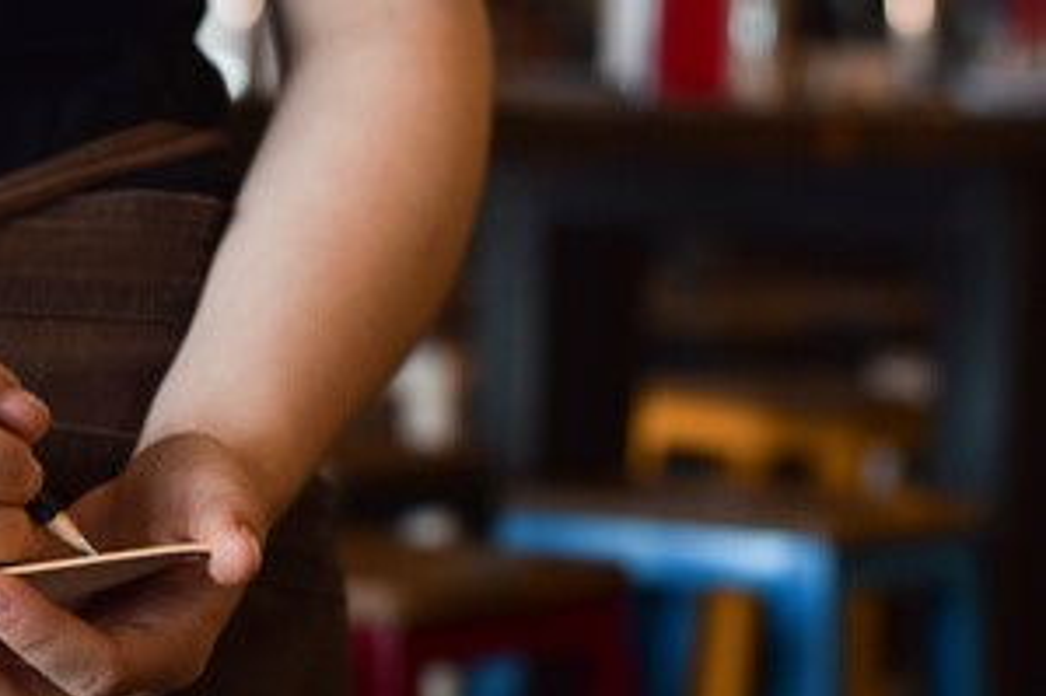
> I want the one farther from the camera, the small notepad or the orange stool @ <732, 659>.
The orange stool.
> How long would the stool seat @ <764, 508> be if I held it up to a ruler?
32 centimetres.
